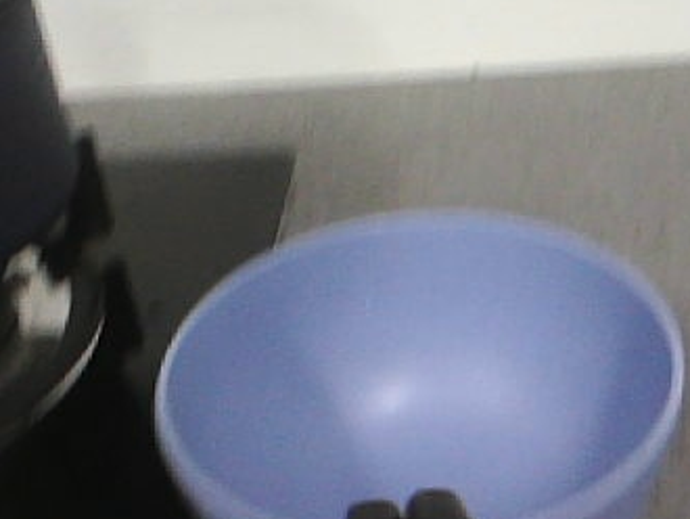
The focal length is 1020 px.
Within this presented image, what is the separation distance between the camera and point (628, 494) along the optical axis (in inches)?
9.68

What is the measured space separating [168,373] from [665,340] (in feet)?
0.474

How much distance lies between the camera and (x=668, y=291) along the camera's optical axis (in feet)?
1.409

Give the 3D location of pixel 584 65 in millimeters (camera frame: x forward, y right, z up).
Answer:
(631, 148, 120)

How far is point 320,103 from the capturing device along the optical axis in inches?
24.51

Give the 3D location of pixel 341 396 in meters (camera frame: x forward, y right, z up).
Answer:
(0.369, -0.001, -0.050)

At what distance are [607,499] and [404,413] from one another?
136 millimetres

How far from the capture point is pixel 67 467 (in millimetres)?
377

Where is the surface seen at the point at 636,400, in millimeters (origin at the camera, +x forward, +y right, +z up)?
(296, 86, -42)

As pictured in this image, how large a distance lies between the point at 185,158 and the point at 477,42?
0.643 ft

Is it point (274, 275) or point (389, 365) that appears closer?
point (274, 275)

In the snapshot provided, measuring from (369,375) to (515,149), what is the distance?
220 millimetres

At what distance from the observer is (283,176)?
0.549 meters

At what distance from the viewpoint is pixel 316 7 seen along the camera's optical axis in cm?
62.9

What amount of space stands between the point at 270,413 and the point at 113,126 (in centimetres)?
32.5

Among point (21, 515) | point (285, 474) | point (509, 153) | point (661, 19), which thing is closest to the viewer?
point (285, 474)

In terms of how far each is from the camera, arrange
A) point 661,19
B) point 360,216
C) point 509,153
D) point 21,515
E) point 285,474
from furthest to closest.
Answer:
point 661,19 > point 509,153 > point 360,216 > point 21,515 > point 285,474

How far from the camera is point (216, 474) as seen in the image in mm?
308

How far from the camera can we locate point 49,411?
40.3 cm

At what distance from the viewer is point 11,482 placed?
1.227 feet

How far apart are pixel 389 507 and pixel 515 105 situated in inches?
19.96

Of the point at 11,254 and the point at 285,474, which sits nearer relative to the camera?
the point at 285,474

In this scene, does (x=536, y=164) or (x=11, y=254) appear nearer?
(x=11, y=254)
